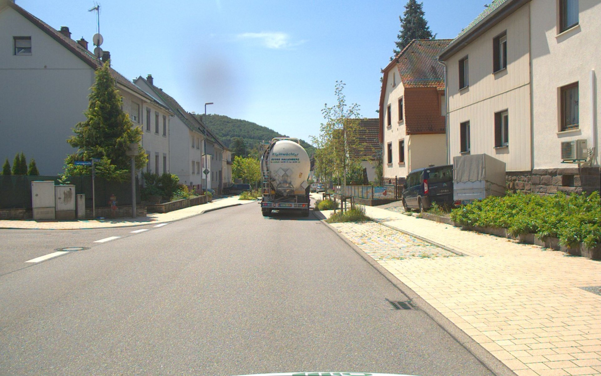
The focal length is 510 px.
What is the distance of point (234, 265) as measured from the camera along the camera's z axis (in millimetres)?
9659

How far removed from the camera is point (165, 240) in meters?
14.0

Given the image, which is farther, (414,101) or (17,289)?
(414,101)

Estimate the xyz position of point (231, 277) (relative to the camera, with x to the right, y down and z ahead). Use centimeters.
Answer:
(-123, 147, 844)

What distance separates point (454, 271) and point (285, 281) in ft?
9.54

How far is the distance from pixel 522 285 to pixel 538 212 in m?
5.67

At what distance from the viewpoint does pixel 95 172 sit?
69.7 ft

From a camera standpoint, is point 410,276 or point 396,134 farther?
point 396,134

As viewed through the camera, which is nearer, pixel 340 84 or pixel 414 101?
pixel 340 84

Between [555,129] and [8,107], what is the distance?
2637 centimetres

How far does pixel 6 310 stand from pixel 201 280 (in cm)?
278

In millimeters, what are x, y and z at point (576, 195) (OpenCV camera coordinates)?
(7484, 269, 13947)

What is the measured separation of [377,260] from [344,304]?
12.4ft

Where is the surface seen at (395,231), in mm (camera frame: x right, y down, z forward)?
(2837, 1405, 15951)

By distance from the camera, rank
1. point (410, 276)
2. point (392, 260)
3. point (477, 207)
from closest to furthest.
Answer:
point (410, 276)
point (392, 260)
point (477, 207)

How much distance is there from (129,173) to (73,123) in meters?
6.76

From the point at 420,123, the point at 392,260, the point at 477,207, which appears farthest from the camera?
the point at 420,123

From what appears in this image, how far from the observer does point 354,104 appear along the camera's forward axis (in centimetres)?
2252

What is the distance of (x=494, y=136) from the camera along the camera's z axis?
2026cm

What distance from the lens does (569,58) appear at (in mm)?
15050

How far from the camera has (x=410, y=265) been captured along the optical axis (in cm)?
951

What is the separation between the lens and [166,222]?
2118cm

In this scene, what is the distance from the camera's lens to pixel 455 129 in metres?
24.5
